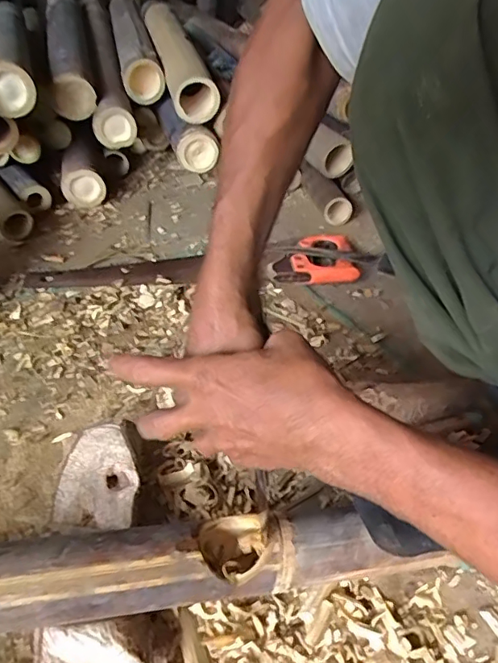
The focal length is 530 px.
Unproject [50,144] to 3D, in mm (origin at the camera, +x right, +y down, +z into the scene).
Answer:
(-359, -338, 954)

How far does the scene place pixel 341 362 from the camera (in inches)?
27.45

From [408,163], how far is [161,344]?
1.610 feet

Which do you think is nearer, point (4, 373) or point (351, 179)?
point (4, 373)

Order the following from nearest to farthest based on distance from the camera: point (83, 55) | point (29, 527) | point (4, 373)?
point (29, 527), point (4, 373), point (83, 55)

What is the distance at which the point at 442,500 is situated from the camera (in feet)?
0.876

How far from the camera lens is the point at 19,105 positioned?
769 mm

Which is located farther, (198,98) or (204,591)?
(198,98)

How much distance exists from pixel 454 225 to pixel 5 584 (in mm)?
358

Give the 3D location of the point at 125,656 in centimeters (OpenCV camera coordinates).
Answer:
(-8.8, 23.1, 37.8)

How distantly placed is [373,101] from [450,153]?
4.2 cm

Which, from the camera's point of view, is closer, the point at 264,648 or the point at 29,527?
the point at 264,648

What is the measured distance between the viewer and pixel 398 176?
0.252 m

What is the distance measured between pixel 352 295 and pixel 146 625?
54.9 centimetres

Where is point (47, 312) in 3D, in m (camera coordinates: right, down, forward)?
(-0.268, -0.025, 0.706)

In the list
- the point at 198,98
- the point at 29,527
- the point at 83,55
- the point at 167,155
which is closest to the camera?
the point at 29,527

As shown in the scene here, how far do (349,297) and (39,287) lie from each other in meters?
0.455

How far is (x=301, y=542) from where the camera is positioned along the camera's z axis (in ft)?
1.354

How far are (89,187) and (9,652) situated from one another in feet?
2.344

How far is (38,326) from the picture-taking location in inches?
27.02

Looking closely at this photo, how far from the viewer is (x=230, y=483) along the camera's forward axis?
53.0 cm

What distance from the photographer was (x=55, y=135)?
95.6cm

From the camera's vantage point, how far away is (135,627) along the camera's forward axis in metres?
0.393
